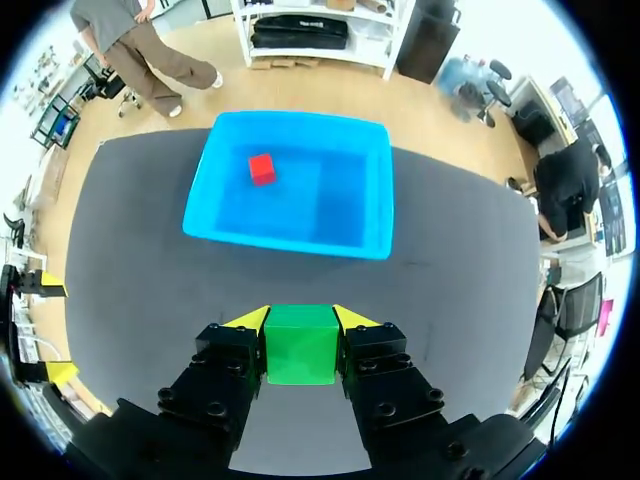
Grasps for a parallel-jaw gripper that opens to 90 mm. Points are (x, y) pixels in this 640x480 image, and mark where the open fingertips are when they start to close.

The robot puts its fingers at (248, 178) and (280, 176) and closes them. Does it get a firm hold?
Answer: Yes

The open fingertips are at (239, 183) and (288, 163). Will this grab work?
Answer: Yes

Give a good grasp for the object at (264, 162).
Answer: [[246, 178], [281, 168]]

